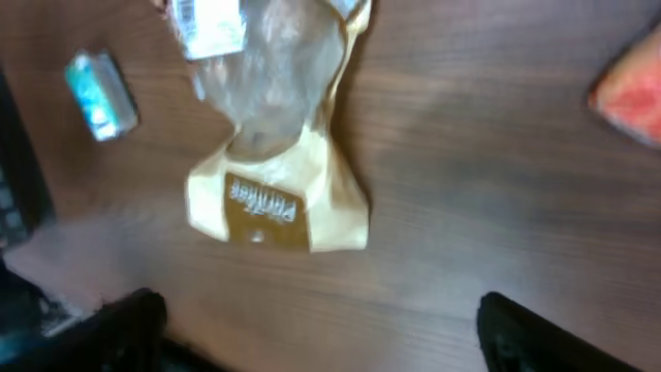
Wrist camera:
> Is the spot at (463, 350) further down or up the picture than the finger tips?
down
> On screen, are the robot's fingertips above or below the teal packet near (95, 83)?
below
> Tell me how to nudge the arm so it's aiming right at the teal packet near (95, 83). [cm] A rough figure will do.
left: 22 cm; up: 3 cm
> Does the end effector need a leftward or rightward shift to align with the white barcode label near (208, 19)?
left
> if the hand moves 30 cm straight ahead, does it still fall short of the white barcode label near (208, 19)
no
